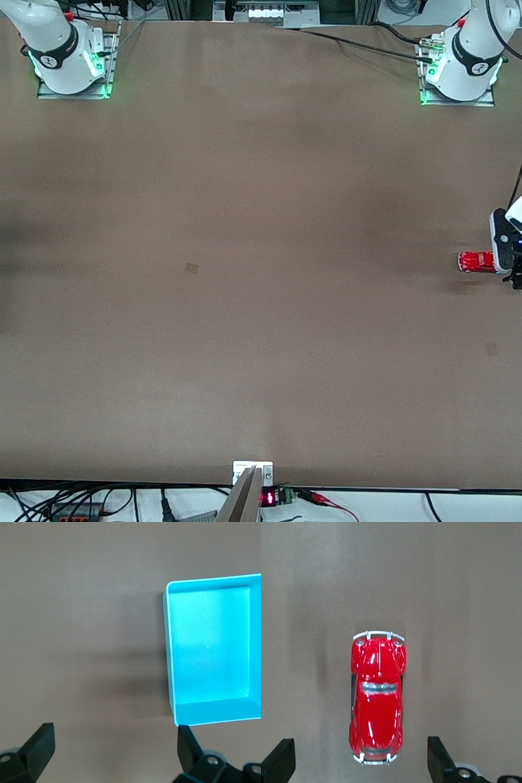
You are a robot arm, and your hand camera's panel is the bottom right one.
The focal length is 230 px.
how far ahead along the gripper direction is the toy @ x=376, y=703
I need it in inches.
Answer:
0.2 inches
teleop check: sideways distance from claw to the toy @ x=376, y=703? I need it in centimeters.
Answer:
right by 1.0 centimeters
